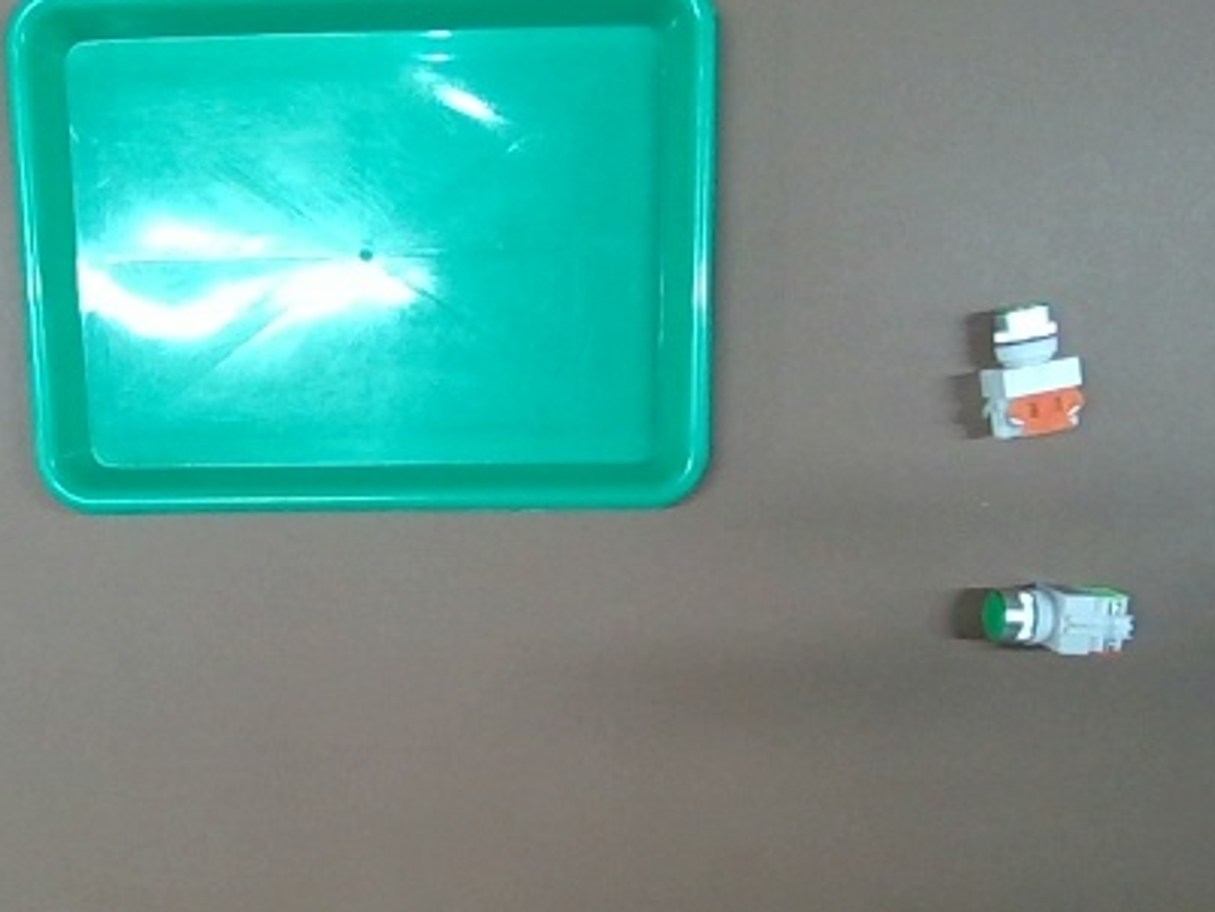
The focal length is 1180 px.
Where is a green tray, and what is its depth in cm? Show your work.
Pixel: (368, 489)
Edge pixels: (21, 244), (712, 236)
Size in the image = √((712 - 21)² + (244 - 236)²) = 691 px
Real size ≈ 33.7 cm
Distance = focal length · real size / size in the image = 1180 · 33.7 / 691 = 57.5 cm
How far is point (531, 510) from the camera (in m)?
0.61
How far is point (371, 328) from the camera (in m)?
0.59
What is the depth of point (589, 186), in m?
0.58
